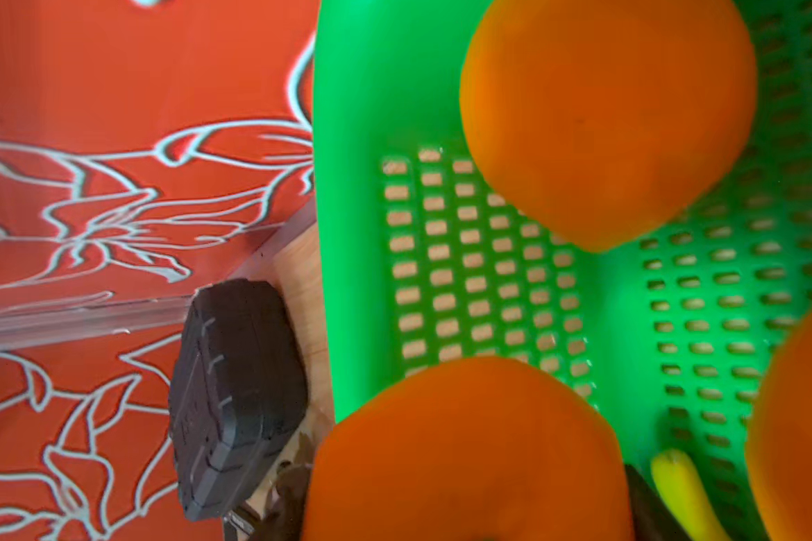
the green basket at (x=380, y=37) depth from viewpoint (meters): 0.134
Camera frame vertical offset sign from the gripper axis for the green basket at (x=380, y=37): up
sideways move to the green basket at (x=380, y=37) (meters; count left as positive): 0.027
